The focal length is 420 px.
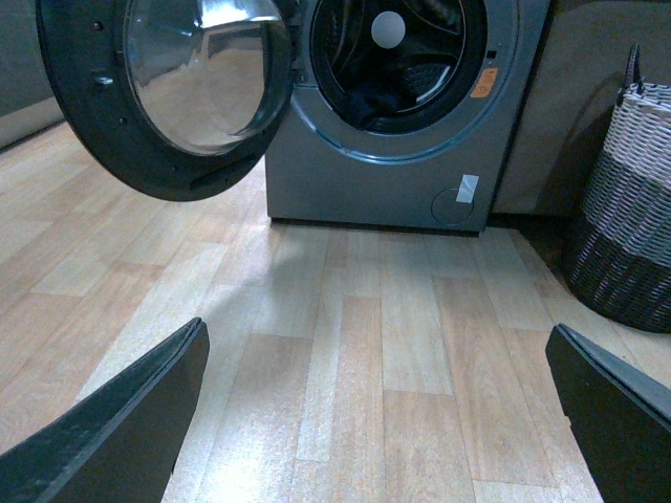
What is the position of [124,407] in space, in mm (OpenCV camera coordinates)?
(-36, 26, 71)

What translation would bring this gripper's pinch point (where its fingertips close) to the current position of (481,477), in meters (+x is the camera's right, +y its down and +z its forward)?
(0.206, 0.306, 0.511)

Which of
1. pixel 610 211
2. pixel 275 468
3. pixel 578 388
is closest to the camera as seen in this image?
pixel 578 388

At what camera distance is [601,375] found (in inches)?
3.26

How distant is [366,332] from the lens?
0.863 meters

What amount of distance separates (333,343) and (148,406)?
771 millimetres

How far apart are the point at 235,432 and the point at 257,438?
1.45 inches

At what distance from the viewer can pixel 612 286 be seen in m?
0.910

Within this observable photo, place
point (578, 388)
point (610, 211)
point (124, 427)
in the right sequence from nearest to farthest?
point (124, 427), point (578, 388), point (610, 211)

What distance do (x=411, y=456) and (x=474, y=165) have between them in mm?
695

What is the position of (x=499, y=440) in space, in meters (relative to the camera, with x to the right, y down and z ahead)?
(0.264, 0.293, 0.666)

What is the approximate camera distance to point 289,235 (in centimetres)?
113.7

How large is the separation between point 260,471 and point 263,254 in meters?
0.560

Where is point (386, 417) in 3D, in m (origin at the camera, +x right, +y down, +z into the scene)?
(0.086, 0.266, 0.694)

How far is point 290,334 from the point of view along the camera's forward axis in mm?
845

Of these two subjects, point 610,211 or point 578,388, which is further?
point 610,211

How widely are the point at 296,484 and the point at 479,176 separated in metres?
0.806

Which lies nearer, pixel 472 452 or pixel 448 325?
pixel 472 452

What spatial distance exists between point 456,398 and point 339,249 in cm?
49.5

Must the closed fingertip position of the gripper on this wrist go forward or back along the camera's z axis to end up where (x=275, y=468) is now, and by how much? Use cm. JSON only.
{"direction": "forward", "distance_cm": 50.9}

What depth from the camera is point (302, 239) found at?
3.697ft

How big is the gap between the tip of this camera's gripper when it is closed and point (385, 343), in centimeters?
76.0

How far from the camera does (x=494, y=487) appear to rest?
0.600 metres

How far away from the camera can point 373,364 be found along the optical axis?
79.1 centimetres

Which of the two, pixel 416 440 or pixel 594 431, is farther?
pixel 416 440

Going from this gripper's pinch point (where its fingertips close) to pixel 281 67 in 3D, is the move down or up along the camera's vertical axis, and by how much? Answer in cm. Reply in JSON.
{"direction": "up", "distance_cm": 39.9}

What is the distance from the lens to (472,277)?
1.033 m
